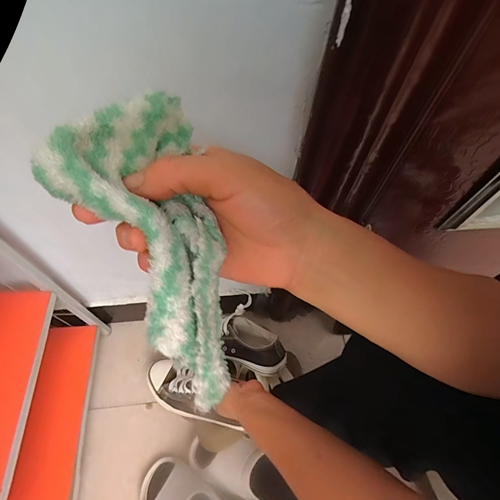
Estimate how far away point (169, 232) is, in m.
0.130
